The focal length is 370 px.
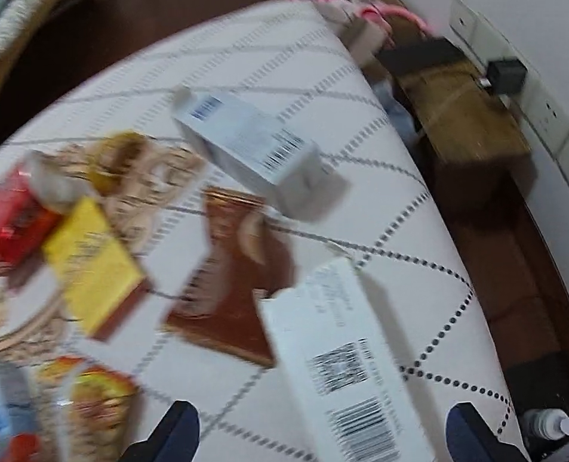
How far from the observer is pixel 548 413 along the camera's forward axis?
0.356 meters

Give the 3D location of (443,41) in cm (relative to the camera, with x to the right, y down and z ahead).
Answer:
(27.9, -37.4, 58.4)

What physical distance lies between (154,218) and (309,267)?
0.371 feet

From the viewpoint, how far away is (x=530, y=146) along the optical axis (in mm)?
483

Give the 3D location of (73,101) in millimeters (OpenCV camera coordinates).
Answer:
(-239, -160, 355)

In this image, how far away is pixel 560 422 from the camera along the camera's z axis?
0.327 meters

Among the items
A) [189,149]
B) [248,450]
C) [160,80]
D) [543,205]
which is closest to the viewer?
[248,450]

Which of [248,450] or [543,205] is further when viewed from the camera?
[543,205]

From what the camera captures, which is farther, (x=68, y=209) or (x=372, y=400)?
(x=68, y=209)

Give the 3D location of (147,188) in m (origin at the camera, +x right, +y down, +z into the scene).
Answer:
(-0.098, -0.034, 0.253)

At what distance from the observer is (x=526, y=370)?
482 millimetres

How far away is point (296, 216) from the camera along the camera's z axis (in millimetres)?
213

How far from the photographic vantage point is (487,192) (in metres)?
0.576

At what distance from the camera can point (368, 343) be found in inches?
5.56

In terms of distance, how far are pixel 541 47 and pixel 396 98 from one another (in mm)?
269

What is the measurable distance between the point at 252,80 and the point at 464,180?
388 mm

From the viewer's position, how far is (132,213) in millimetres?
246

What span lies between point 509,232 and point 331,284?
59.3cm

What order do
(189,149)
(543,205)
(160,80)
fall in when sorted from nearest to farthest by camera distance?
(189,149) → (160,80) → (543,205)

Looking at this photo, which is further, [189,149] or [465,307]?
[189,149]

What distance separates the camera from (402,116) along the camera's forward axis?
0.574 metres

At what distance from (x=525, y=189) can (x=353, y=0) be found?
60.9cm

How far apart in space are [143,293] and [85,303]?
4.2cm
